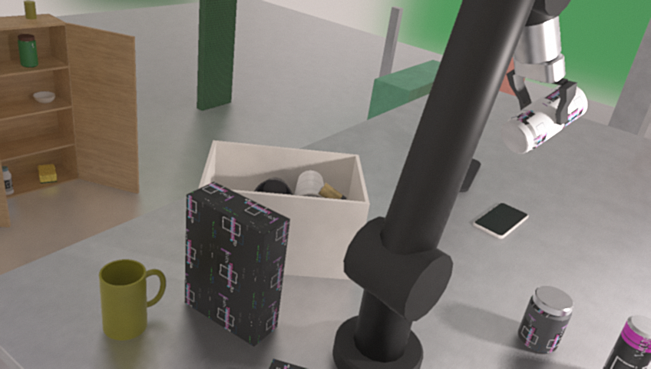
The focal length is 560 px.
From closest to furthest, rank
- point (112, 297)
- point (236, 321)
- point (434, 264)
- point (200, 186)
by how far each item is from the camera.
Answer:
point (434, 264) → point (112, 297) → point (236, 321) → point (200, 186)

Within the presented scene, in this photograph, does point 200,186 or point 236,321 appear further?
point 200,186

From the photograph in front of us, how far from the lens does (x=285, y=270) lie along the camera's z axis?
1064 mm

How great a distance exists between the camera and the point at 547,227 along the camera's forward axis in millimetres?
1363

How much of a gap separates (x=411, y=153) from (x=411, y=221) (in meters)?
0.09

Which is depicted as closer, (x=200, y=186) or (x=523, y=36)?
(x=523, y=36)

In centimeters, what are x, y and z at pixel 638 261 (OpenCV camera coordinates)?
(70.8, 17.5, 127.9)

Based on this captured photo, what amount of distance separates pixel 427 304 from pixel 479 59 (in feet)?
1.14

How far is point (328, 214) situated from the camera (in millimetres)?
1009

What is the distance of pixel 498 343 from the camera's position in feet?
3.22

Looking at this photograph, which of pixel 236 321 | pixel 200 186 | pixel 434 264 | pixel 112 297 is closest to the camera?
pixel 434 264

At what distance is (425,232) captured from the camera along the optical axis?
760 mm

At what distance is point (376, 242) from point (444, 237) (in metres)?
0.51

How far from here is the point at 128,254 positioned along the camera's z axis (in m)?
1.06

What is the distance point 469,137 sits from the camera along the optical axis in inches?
28.33

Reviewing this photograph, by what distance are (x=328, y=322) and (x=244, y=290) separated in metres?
0.18

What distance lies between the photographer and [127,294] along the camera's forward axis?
834mm

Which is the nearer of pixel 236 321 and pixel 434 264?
pixel 434 264

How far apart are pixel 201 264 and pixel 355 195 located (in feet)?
1.18

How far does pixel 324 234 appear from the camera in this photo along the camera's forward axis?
1.03 m

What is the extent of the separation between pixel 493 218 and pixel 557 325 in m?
0.44

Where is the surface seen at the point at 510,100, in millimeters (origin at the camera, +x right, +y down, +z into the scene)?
(725, -329, 2209)

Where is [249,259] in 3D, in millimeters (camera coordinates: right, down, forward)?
(-111, 110, 831)
